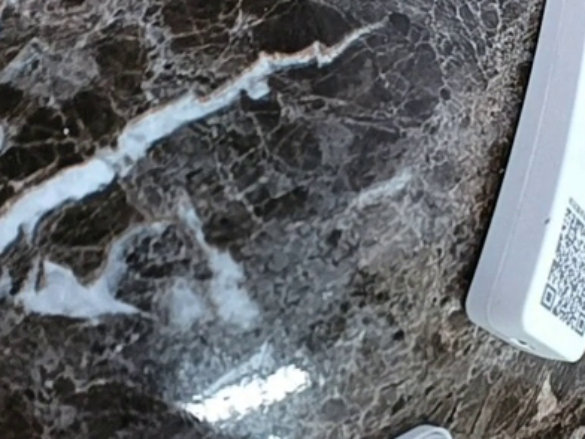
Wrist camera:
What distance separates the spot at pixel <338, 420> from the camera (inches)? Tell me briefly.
Depth: 4 inches.
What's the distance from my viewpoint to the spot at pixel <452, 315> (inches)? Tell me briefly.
About 5 inches from the camera.
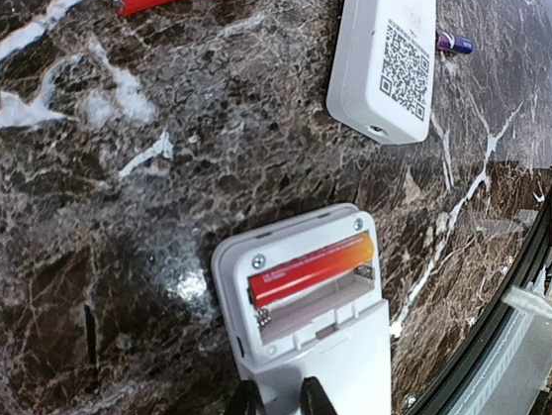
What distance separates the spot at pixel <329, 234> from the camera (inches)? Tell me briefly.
Depth: 4 inches.
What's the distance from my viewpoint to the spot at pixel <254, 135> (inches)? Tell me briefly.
About 4 inches from the camera.
